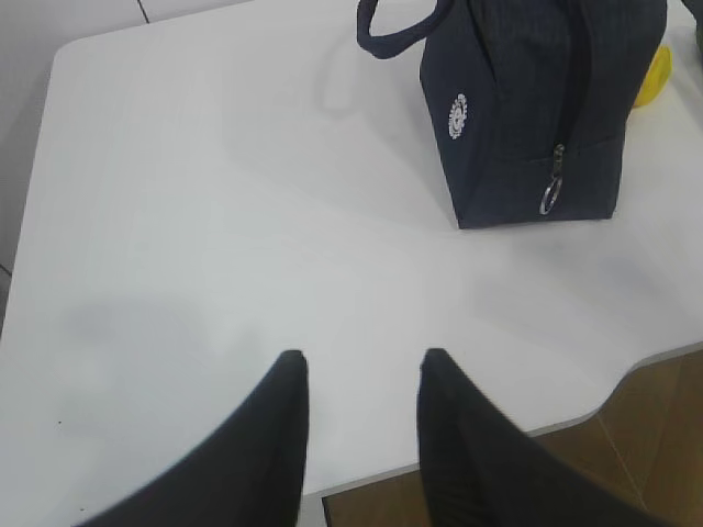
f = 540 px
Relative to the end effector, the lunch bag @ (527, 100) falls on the right.
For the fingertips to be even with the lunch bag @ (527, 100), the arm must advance 0.27 m.
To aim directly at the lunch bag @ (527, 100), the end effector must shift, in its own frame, up.
